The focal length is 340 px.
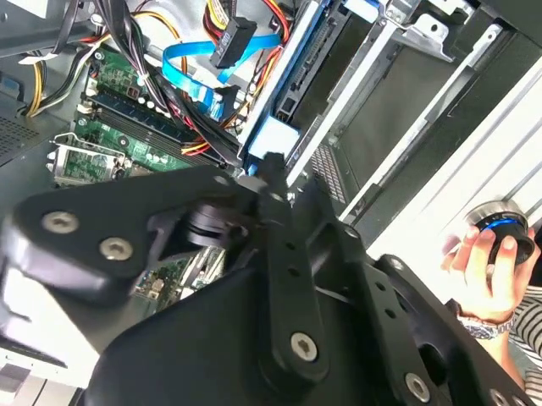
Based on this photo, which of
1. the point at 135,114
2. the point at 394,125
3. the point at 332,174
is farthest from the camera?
the point at 135,114

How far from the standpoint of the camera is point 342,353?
74 millimetres

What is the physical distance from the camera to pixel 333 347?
7.5cm

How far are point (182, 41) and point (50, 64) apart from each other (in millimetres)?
132

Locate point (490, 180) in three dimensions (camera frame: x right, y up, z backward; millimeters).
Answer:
(256, 24, -385)

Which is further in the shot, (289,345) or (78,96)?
(78,96)

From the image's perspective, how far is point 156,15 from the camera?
284mm

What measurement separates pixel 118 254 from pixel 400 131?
8.74 inches

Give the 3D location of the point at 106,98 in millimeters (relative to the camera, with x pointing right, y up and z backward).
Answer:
(-153, 97, -313)

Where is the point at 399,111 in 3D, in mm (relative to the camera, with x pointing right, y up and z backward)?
(98, 68, -252)

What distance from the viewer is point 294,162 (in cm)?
21.3

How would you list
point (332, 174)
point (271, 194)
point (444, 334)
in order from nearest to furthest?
point (444, 334)
point (271, 194)
point (332, 174)

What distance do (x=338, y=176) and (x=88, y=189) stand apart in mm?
235

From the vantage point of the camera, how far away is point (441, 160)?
0.604 ft

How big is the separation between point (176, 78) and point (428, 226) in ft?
1.19

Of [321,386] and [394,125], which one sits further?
[394,125]

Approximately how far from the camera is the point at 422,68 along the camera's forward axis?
24.0 cm

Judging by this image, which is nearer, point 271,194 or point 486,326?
point 271,194

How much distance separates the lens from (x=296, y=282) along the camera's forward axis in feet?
0.26

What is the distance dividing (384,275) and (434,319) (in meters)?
0.02

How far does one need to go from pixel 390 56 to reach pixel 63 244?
1.068 feet

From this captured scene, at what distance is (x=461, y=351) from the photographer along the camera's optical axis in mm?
86

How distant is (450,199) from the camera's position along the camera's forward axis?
39.9 cm
